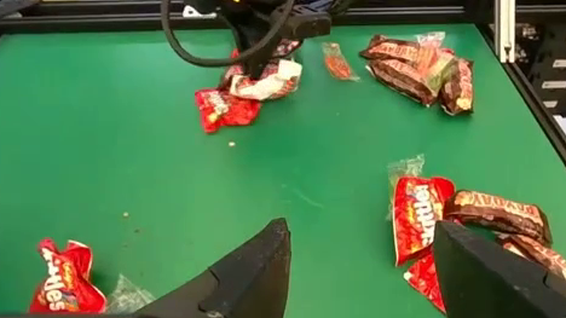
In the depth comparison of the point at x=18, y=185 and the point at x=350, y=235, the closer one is the point at x=350, y=235.
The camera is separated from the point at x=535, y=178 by 14.4 inches.
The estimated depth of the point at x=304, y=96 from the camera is 18.8 inches.
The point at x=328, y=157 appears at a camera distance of 15.9 inches.
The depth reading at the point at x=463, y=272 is 3.2 inches.
